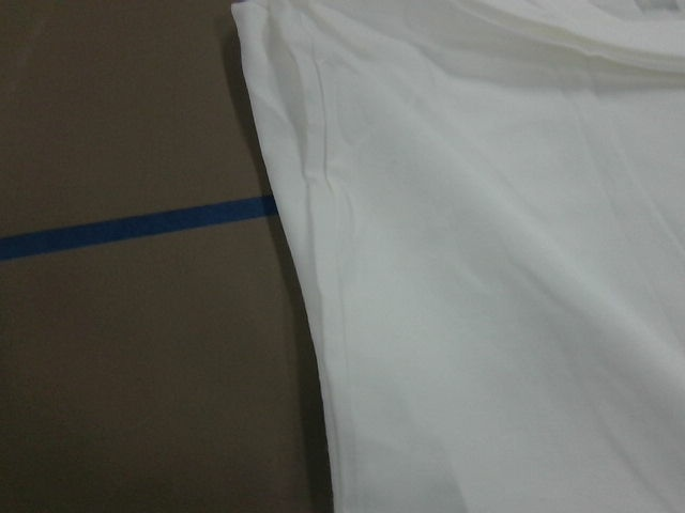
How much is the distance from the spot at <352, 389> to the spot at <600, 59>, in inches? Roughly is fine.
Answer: 9 in
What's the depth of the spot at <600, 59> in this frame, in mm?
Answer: 269 mm
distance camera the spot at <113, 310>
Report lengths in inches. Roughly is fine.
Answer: 8 in
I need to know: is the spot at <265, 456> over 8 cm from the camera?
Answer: yes
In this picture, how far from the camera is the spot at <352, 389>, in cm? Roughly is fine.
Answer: 19 cm
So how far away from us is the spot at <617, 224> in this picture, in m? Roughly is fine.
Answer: 0.23 m
